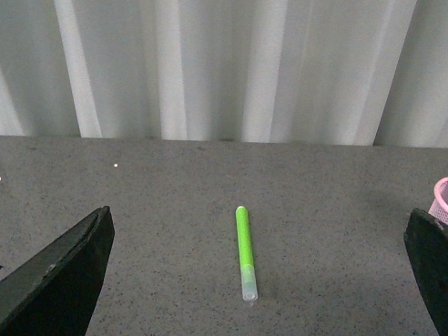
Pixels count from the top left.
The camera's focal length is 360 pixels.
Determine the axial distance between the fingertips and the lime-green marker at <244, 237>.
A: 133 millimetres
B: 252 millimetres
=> B
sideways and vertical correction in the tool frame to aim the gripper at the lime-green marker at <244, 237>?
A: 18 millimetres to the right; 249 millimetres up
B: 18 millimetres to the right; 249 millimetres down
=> B
